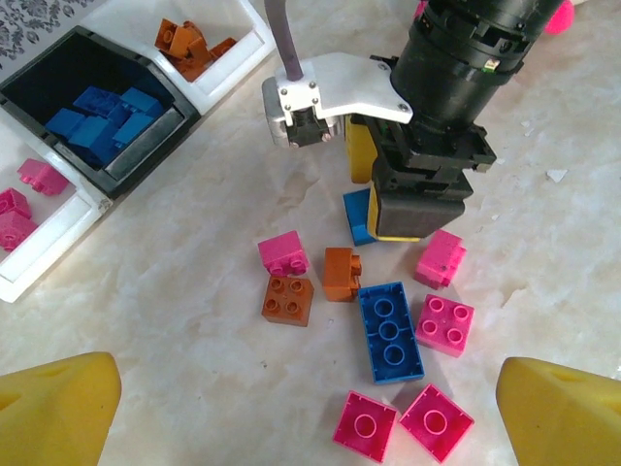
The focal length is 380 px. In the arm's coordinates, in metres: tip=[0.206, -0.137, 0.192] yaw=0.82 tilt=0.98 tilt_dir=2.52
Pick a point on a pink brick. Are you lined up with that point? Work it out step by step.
Pink brick: pixel (442, 329)
Spot straight below the gripper: (355, 422)
Gap right in the image ≈ 0.061 m
Gap up in the image ≈ 0.055 m
Image right, in the arm's axes = (cos(yaw), sin(yaw)) = (cos(0.82), sin(0.82)) = (0.682, 0.731)
Image up, in the arm's axes = (-sin(yaw), cos(yaw)) = (-0.731, 0.682)
Move = gap right · image right + gap up · image up = 0.061 · (0.682, 0.731) + 0.055 · (-0.731, 0.682) = (0.001, 0.082) m
Goal = tip + move = (0.206, -0.137) + (0.001, 0.082) = (0.207, -0.055) m
Distance to move = √(0.001² + 0.082²) = 0.082 m
Lined up (within 0.02 m)? 0.082 ≥ 0.02, so no
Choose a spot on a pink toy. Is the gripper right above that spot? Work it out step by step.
Pink toy: pixel (434, 419)
Spot straight below the gripper: (355, 422)
Gap right in the image ≈ 0.047 m
Gap up in the image ≈ 0.001 m
Image right, in the arm's axes = (cos(yaw), sin(yaw)) = (cos(0.82), sin(0.82)) = (0.682, 0.731)
Image up, in the arm's axes = (-sin(yaw), cos(yaw)) = (-0.731, 0.682)
Move = gap right · image right + gap up · image up = 0.047 · (0.682, 0.731) + 0.001 · (-0.731, 0.682) = (0.031, 0.035) m
Goal = tip + move = (0.206, -0.137) + (0.031, 0.035) = (0.237, -0.102) m
Distance to move = √(0.031² + 0.035²) = 0.047 m
Lined up (within 0.02 m)? 0.047 ≥ 0.02, so no
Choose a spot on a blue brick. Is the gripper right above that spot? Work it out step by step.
Blue brick: pixel (389, 329)
Spot straight below the gripper: (355, 422)
Gap right in the image ≈ 0.026 m
Gap up in the image ≈ 0.057 m
Image right, in the arm's axes = (cos(yaw), sin(yaw)) = (cos(0.82), sin(0.82)) = (0.682, 0.731)
Image up, in the arm's axes = (-sin(yaw), cos(yaw)) = (-0.731, 0.682)
Move = gap right · image right + gap up · image up = 0.026 · (0.682, 0.731) + 0.057 · (-0.731, 0.682) = (-0.024, 0.058) m
Goal = tip + move = (0.206, -0.137) + (-0.024, 0.058) = (0.182, -0.079) m
Distance to move = √((-0.024)² + 0.058²) = 0.063 m
Lined up (within 0.02 m)? 0.063 ≥ 0.02, so no
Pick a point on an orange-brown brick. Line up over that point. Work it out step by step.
Orange-brown brick: pixel (287, 301)
Spot straight below the gripper: (355, 422)
Gap right in the image ≈ -0.045 m
Gap up in the image ≈ 0.081 m
Image right, in the arm's axes = (cos(yaw), sin(yaw)) = (cos(0.82), sin(0.82)) = (0.682, 0.731)
Image up, in the arm's axes = (-sin(yaw), cos(yaw)) = (-0.731, 0.682)
Move = gap right · image right + gap up · image up = -0.045 · (0.682, 0.731) + 0.081 · (-0.731, 0.682) = (-0.090, 0.022) m
Goal = tip + move = (0.206, -0.137) + (-0.090, 0.022) = (0.116, -0.115) m
Distance to move = √((-0.090)² + 0.022²) = 0.093 m
Lined up before moving (within 0.02 m)? 0.093 ≥ 0.02, so no
